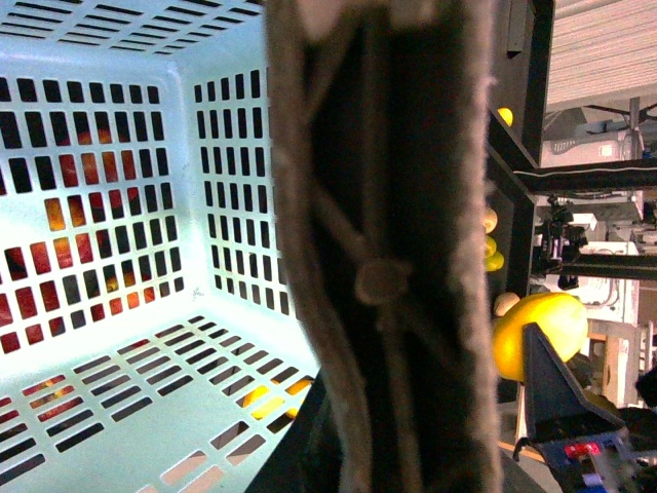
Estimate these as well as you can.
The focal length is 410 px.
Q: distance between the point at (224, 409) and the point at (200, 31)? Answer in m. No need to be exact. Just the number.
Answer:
0.23
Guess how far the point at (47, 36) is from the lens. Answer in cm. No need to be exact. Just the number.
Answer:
23
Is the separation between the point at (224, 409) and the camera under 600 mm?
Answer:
Yes
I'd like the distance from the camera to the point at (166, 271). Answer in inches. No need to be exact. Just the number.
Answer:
13
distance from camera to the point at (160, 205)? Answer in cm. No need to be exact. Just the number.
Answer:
33
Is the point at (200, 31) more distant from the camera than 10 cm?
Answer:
Yes
